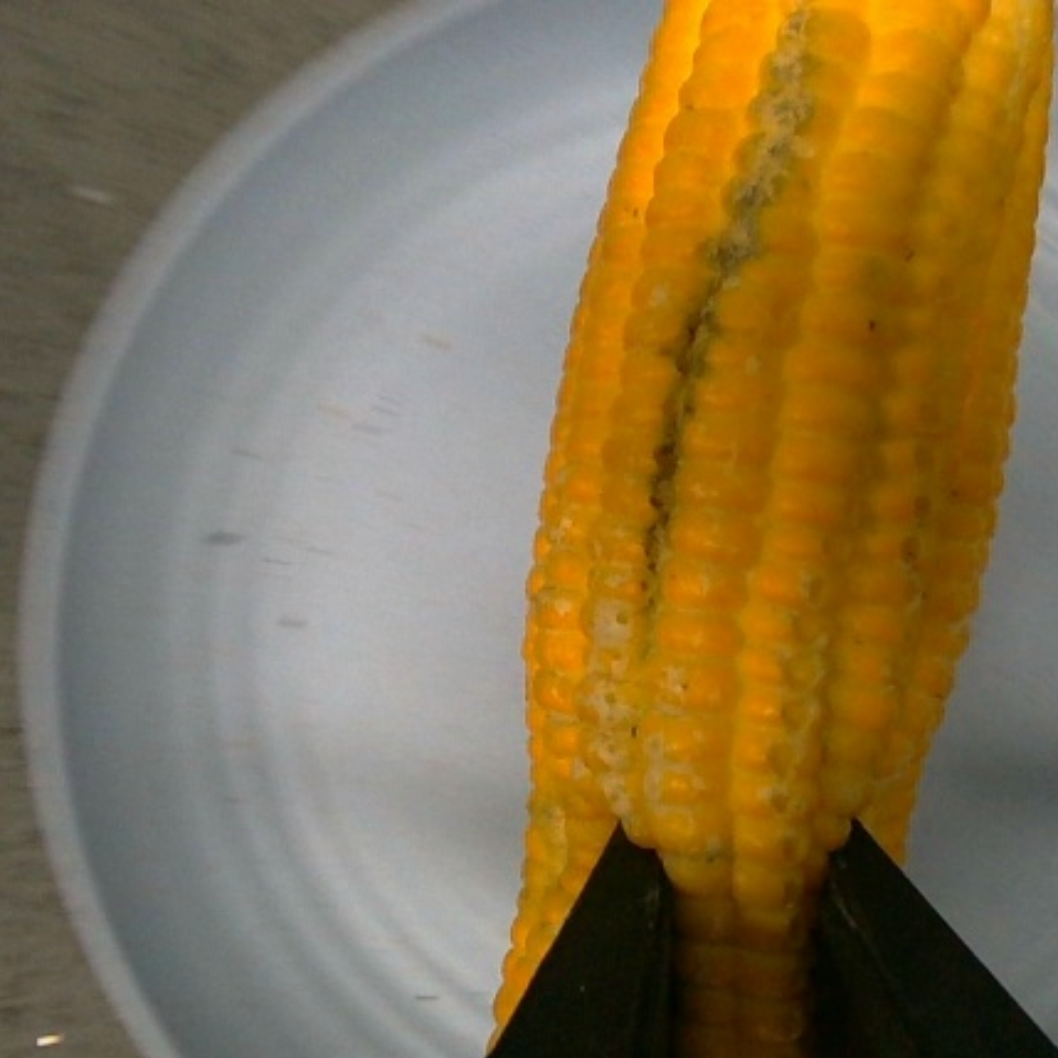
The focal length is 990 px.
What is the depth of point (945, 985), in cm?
7.3
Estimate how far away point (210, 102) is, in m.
0.201
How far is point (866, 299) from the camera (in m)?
0.086
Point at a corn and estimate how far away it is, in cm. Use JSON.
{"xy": [785, 393], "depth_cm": 8.5}
